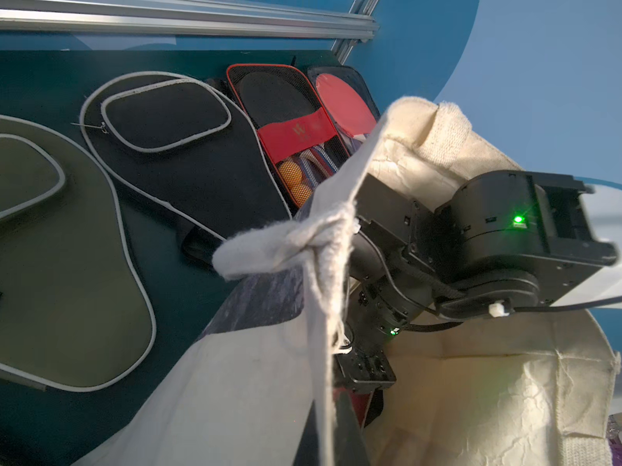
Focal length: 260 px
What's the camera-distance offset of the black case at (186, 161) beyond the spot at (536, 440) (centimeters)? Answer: 15.8 cm
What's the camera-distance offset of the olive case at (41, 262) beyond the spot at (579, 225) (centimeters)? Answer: 12.4 cm
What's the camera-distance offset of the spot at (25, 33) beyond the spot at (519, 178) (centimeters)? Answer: 17.5 cm
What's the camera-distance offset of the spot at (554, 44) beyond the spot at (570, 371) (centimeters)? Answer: 26.4 cm
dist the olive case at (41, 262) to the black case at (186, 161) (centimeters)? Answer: 16.0 cm
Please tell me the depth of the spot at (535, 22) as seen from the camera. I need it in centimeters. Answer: 44.7 cm
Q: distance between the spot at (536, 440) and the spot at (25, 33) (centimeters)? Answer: 59.3 cm
